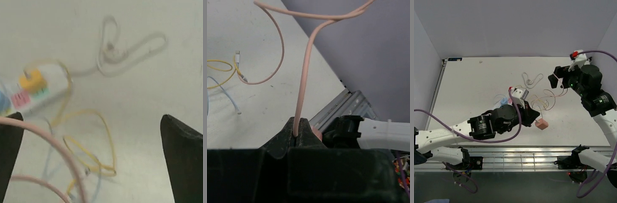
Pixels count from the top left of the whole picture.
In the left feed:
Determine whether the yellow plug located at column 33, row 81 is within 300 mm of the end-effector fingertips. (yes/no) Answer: No.
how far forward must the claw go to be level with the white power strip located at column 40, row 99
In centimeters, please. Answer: 23.0 cm.
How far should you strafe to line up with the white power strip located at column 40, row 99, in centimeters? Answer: 12.3 cm left.
